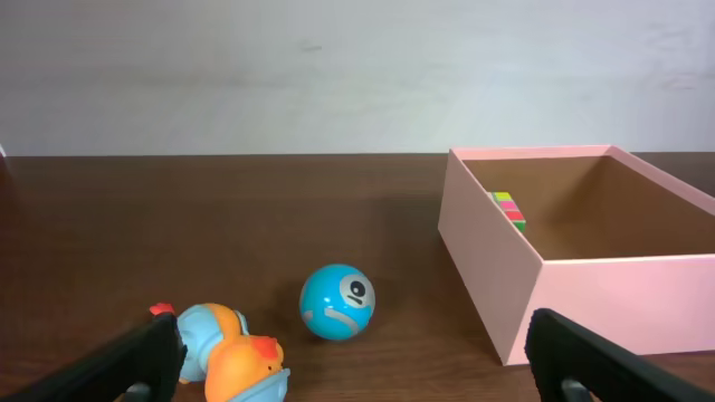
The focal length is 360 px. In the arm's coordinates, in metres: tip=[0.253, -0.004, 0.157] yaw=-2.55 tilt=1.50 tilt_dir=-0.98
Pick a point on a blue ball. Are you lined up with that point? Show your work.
Blue ball: at (339, 294)
Where the gripper would land if lowered vertically: below the picture
Offset right in the picture ≈ -0.011 m
Offset up in the picture ≈ 0.127 m
Picture right, in the arm's axes = (cos(yaw), sin(yaw)) = (cos(-2.55), sin(-2.55)) = (-0.830, -0.558)
Picture up, in the arm's axes = (-sin(yaw), cos(yaw)) = (0.558, -0.830)
Move = offset right * picture right + offset up * picture up = -0.011 * (-0.830, -0.558) + 0.127 * (0.558, -0.830) = (0.080, -0.099) m
Target = tip + move = (0.253, -0.004) + (0.080, -0.099) = (0.333, -0.103) m
Length of the move = sqrt(0.080^2 + (-0.099)^2) = 0.127 m
Lined up (within 0.02 m)? 0.127 >= 0.02, so no
